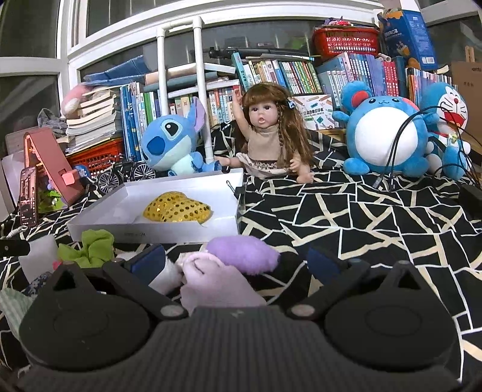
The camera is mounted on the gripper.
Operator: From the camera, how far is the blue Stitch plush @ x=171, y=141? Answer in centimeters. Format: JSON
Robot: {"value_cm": 47.4}
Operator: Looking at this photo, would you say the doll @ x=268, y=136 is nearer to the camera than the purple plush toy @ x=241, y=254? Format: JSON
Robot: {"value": false}
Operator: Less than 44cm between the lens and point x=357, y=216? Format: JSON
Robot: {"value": true}
